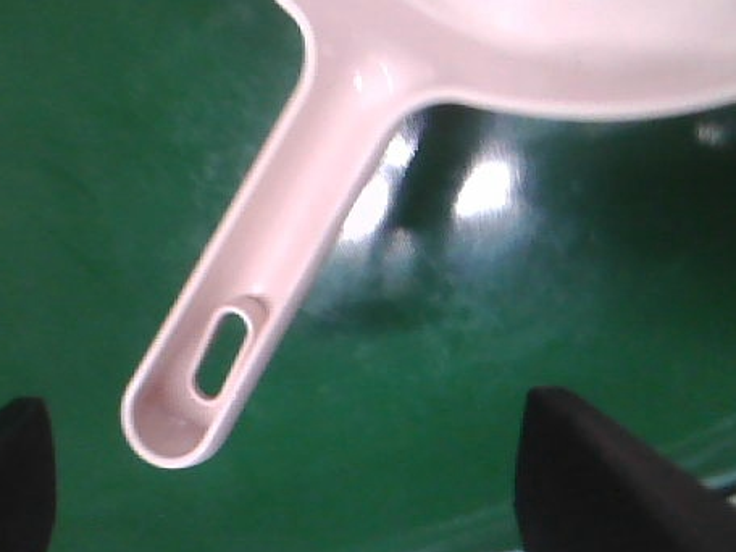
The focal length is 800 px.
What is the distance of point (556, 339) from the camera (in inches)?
10.53

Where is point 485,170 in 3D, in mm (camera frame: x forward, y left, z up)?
(261, -37, 34)

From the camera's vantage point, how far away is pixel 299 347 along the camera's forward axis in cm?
30.1

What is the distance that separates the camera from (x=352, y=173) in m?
0.20

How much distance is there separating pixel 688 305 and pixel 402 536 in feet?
0.43

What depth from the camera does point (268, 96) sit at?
11.03 inches

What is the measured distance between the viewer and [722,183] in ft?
0.79

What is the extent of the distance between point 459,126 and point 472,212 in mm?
28

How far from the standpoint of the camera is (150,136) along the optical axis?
30.4 centimetres

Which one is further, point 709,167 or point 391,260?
point 391,260

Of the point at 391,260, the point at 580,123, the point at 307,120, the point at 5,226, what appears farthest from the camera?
the point at 5,226

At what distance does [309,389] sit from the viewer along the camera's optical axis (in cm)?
30.4

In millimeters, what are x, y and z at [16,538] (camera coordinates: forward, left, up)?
(97, 44, -33)

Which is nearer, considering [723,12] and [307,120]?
[307,120]

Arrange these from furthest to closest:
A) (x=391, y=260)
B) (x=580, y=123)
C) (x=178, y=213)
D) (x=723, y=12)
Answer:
(x=178, y=213) → (x=391, y=260) → (x=580, y=123) → (x=723, y=12)

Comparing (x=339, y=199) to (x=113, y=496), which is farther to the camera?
(x=113, y=496)

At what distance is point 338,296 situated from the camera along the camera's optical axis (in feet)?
0.95

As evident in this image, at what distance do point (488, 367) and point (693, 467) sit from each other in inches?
2.64

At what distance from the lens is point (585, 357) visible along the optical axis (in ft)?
0.87

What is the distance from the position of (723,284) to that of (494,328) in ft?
0.23

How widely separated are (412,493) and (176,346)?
0.409 feet

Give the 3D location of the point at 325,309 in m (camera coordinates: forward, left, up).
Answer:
(0.292, 0.016, -0.012)

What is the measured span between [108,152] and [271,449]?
0.14 meters
